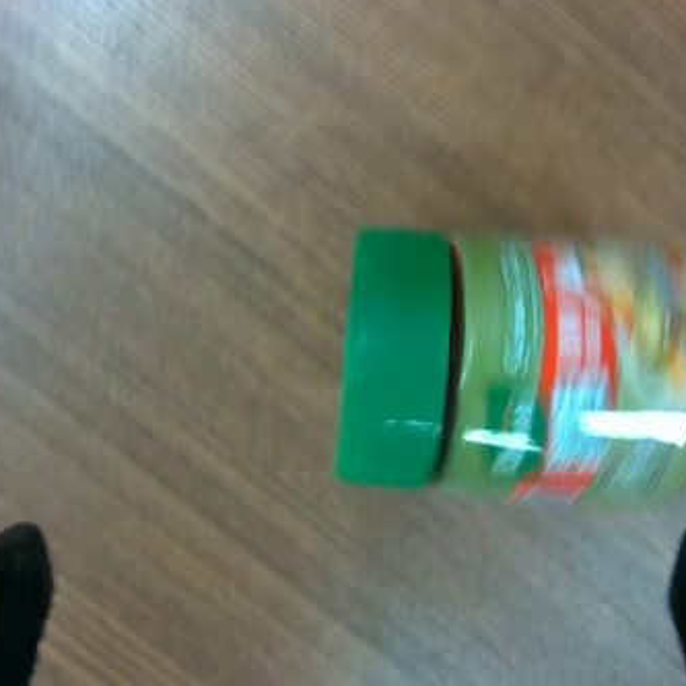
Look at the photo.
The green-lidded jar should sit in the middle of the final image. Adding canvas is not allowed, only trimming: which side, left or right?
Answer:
left
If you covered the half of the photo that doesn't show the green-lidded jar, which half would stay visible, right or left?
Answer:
right
